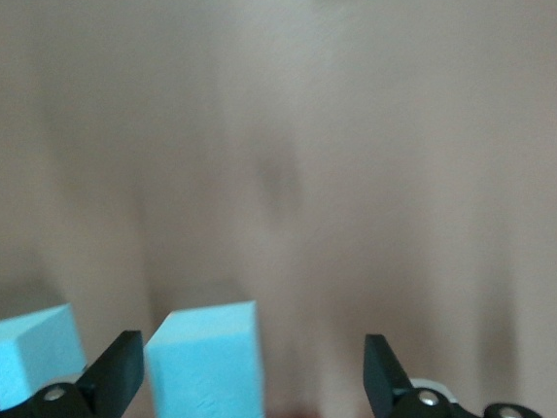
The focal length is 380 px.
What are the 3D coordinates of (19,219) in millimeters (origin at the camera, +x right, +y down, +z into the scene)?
(-180, 7, 259)

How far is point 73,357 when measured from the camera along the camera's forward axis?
10.16 inches

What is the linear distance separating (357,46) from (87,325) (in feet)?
0.905

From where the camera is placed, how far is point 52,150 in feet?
0.846

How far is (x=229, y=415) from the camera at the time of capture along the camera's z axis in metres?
0.213

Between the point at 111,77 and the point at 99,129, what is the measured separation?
0.037m

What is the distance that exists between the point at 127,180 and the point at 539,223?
0.995 feet

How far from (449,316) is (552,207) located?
11.3 centimetres

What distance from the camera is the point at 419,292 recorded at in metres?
0.279

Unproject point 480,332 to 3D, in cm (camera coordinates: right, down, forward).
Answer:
(15.4, 9.4, 28.4)

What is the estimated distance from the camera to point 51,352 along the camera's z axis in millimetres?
236

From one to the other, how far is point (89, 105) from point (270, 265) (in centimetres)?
16.8

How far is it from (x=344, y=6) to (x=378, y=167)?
11.6cm

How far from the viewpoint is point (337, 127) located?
0.268 m

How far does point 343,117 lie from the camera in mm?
268

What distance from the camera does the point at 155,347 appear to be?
0.684 feet

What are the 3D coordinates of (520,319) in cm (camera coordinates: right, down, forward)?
(18.5, 8.4, 28.5)

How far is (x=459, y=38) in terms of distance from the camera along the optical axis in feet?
0.886
